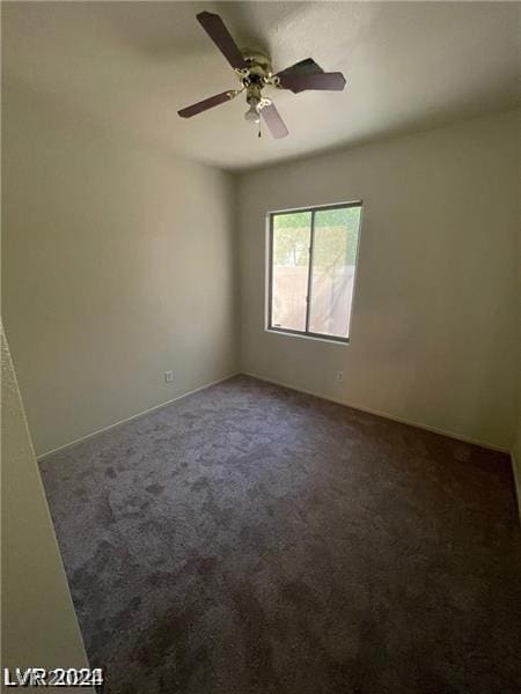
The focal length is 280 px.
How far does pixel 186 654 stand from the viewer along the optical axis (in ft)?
3.73

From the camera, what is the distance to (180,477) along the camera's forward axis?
2.11 m

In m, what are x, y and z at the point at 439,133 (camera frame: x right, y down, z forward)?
(1.42, -1.70, 2.26)

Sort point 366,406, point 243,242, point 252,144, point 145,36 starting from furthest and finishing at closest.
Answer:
point 243,242, point 366,406, point 252,144, point 145,36

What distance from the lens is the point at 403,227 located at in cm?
255

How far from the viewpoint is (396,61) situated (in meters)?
1.55

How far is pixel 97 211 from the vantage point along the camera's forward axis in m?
2.37

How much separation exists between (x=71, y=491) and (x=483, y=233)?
11.8 feet

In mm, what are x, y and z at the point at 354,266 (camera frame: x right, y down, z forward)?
(974, -831, 2932)

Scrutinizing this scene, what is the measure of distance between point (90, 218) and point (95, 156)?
0.48 meters

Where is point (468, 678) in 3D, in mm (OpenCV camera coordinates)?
(788, 1258, 1077)

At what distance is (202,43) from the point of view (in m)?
1.42

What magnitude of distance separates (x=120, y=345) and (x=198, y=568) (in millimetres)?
1989

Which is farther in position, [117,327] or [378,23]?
[117,327]

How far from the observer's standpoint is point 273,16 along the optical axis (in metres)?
1.27

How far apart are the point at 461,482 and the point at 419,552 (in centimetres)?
78

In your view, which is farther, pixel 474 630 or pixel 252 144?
pixel 252 144

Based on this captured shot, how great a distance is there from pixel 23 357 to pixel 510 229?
3.78 m

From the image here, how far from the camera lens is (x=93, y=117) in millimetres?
2148

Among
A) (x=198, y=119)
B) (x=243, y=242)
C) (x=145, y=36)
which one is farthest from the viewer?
(x=243, y=242)

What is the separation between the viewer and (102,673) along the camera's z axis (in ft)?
3.53

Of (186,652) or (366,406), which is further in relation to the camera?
(366,406)

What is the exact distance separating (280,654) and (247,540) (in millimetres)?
520
